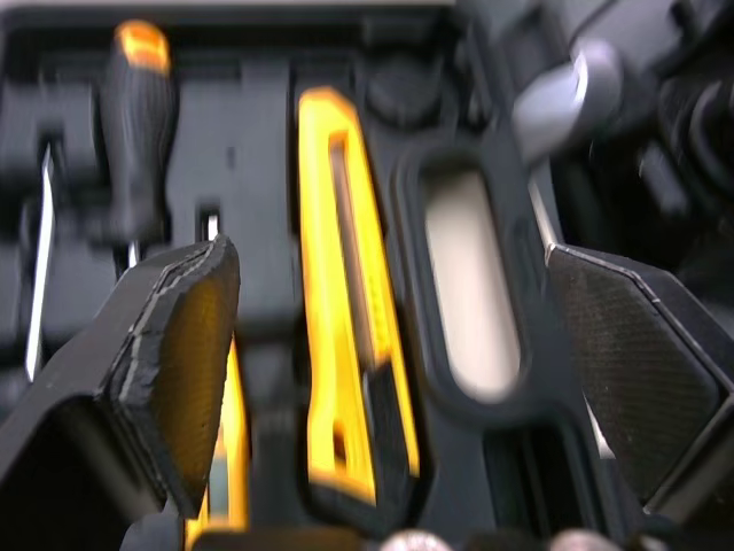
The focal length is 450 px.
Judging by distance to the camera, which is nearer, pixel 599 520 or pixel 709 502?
pixel 709 502

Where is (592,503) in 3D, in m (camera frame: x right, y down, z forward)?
(0.071, 0.071, 0.140)

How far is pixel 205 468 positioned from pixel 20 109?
0.175 meters

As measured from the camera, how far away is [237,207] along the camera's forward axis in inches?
6.82

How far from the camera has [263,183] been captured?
177 mm

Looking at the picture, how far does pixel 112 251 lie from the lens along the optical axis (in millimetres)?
163

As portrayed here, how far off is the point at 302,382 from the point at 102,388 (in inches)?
4.01

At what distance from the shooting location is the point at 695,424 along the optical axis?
0.061 m

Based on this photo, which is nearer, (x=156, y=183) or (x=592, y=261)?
(x=592, y=261)

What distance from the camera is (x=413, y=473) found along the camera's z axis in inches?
5.64

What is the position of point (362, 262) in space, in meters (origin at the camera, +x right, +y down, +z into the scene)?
(-0.002, -0.005, 0.164)

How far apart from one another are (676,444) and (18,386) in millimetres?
175

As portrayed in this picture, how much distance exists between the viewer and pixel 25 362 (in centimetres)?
14.7

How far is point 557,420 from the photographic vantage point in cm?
14.9

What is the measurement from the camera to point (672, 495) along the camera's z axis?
66mm

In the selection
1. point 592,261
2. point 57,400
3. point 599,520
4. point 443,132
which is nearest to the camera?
point 57,400

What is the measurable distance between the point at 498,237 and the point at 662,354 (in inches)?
4.38

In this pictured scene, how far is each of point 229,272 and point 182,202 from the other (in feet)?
0.318

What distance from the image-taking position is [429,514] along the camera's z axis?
140 mm

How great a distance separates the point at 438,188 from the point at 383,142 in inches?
1.20

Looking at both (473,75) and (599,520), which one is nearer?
(599,520)

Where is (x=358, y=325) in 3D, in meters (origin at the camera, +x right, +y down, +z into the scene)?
(-0.003, 0.017, 0.156)

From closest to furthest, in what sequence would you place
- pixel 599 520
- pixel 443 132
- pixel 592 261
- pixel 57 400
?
1. pixel 57 400
2. pixel 592 261
3. pixel 599 520
4. pixel 443 132
